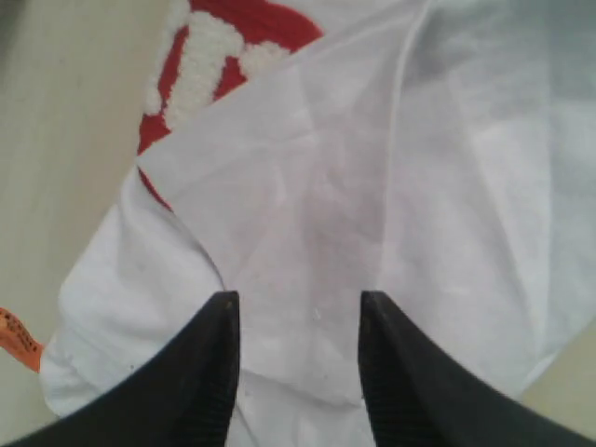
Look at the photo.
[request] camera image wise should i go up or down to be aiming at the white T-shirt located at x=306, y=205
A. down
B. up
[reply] B
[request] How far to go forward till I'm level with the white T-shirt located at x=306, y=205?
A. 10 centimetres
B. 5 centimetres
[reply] B
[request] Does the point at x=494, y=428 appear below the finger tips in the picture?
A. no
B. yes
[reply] B
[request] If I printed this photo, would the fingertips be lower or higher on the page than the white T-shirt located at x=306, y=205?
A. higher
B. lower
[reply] B
